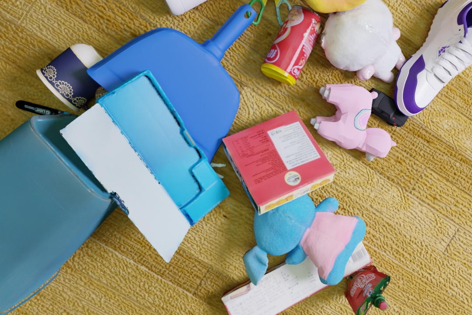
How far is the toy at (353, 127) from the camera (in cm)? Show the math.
Endpoints: (319, 89), (395, 145)
Physical size ≈ 17.0 cm
Size in pixels = √((395 − 319)² + (145 − 89)²) = 94 px
Focal length ≈ 400 px
Distance = focal length × physical size / size in pixels = 400 × 17.0 / 94 = 72.3 cm
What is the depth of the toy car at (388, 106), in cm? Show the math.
Endpoints: (369, 91), (408, 117)
Physical size ≈ 8.7 cm
Size in pixels = √((408 − 369)² + (117 − 91)²) = 47 px
Distance = focal length × physical size / size in pixels = 400 × 8.7 / 47 = 74.0 cm
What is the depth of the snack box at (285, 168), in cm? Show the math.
Endpoints: (239, 178), (316, 141)
Physical size ≈ 14.5 cm
Size in pixels = √((316 − 239)² + (178 − 141)²) = 85 px
Distance = focal length × physical size / size in pixels = 400 × 14.5 / 85 = 68.2 cm
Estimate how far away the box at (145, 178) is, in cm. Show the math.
Endpoints: (101, 95), (199, 219)
Physical size ≈ 23.9 cm
Size in pixels = √((199 − 101)² + (219 − 95)²) = 158 px
Distance = focal length × physical size / size in pixels = 400 × 23.9 / 158 = 60.5 cm
